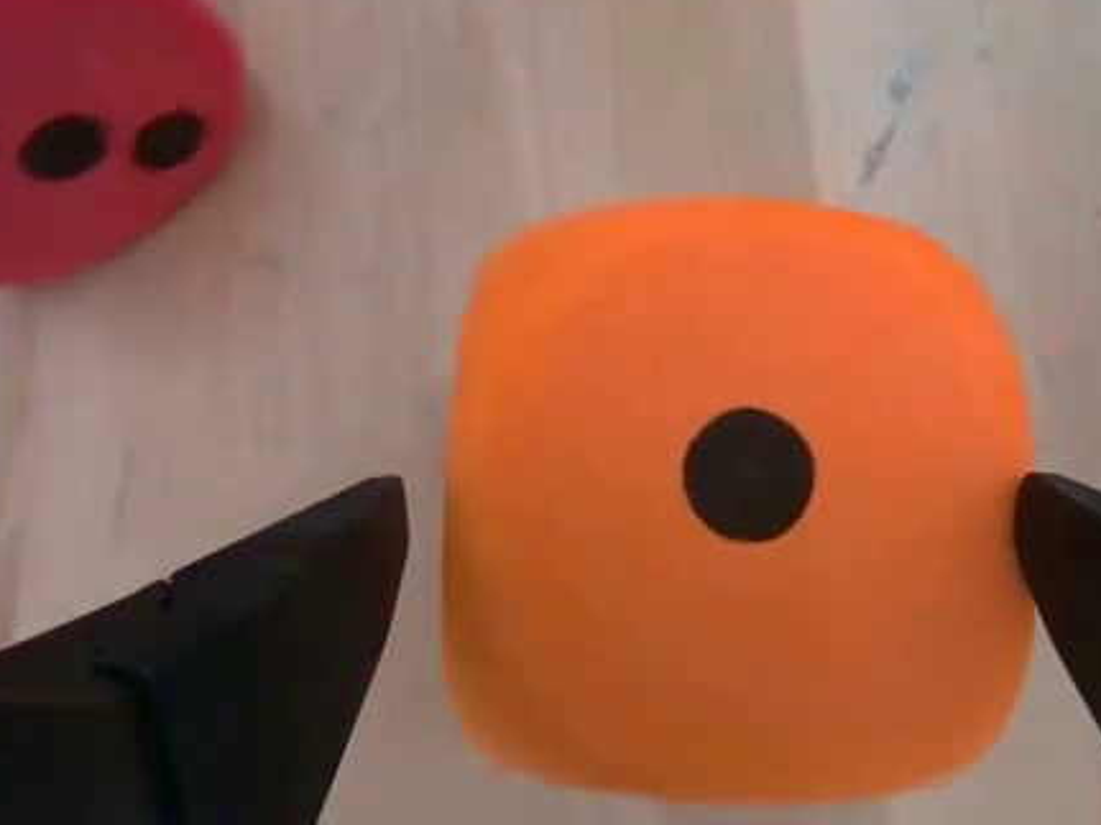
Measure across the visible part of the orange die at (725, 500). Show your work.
Physical size ≈ 7.1 cm
Edges: (448, 500), (1012, 500)
Apparent size = 1012 − 448 = 564 px
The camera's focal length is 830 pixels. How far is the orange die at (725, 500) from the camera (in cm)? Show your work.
Depth = focal length × physical size / apparent size = 830 × 7.1 / 564 = 10.4 cm
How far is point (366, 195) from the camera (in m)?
0.188
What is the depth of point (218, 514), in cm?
17.6
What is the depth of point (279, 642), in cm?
7.6
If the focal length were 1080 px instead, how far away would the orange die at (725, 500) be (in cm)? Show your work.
Depth = focal length × physical size / apparent size = 1080 × 7.1 / 564 = 13.6 cm
